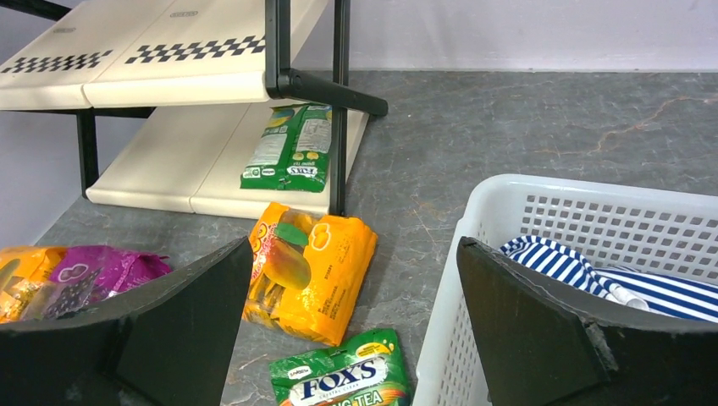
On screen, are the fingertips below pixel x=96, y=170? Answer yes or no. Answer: yes
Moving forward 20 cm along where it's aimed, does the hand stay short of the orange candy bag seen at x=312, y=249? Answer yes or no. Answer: no
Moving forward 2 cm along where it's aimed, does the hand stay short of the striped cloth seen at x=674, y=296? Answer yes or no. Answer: yes
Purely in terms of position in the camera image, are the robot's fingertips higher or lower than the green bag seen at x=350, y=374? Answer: higher
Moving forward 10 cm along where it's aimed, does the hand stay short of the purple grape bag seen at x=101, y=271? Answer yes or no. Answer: yes
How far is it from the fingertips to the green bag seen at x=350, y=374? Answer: around 25 cm
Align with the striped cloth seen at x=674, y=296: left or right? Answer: right
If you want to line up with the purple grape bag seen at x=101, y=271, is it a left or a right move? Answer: left
